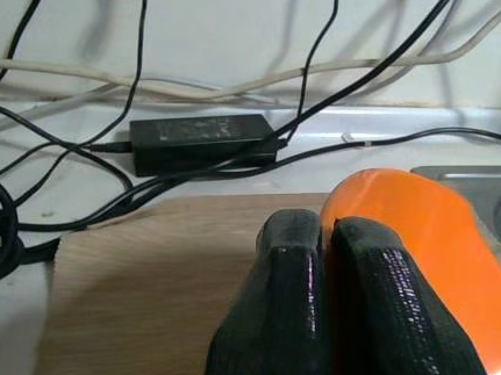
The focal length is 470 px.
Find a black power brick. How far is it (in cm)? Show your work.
Position in the image: (198, 142)
Endpoints: (132, 149), (278, 140)
Size in pixels = √((278 - 132)² + (149 - 140)²) = 146 px
True size ≈ 13.2 cm
Depth = focal length · true size / size in pixels = 470 · 13.2 / 146 = 42.5 cm
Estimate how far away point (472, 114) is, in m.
0.547
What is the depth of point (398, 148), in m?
0.512
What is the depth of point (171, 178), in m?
0.399
